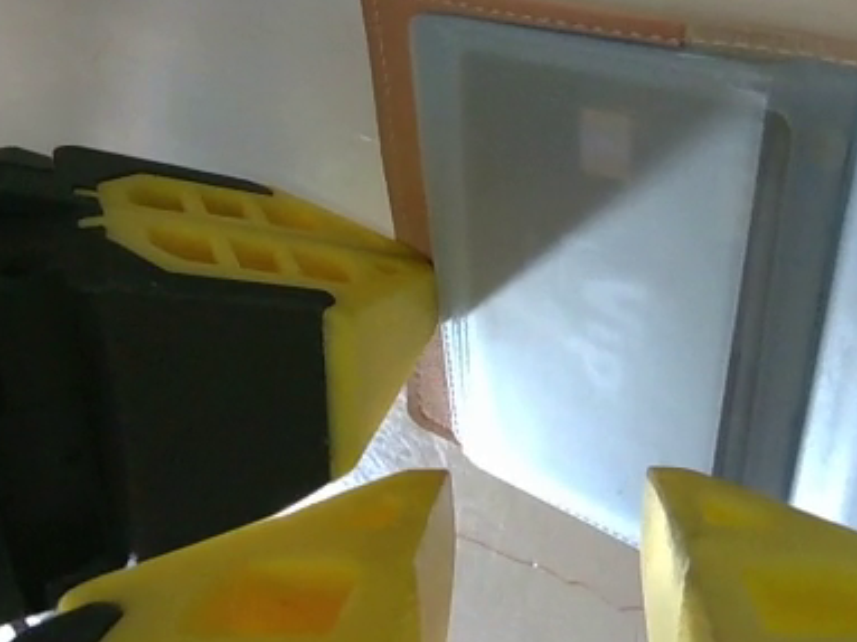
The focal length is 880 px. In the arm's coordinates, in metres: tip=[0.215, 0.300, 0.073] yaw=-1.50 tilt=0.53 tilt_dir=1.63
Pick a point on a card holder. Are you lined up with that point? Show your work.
Card holder: pixel (833, 267)
Spot straight below the gripper: (716, 296)
Offset right in the image: about 0.016 m
Offset up in the image: about 0.009 m
Image right, in the arm's axes = (cos(yaw), sin(yaw)) = (cos(-1.50), sin(-1.50)) = (0.071, -0.997)
Image up, in the arm's axes = (-sin(yaw), cos(yaw)) = (0.997, 0.071)
Move = offset right * image right + offset up * image up = 0.016 * (0.071, -0.997) + 0.009 * (0.997, 0.071) = (0.010, -0.015) m
Goal = tip + move = (0.215, 0.300) + (0.010, -0.015) = (0.225, 0.285) m
Length of the move = sqrt(0.010^2 + (-0.015)^2) = 0.018 m
Lined up (within 0.02 m)? 0.018 < 0.02, so yes
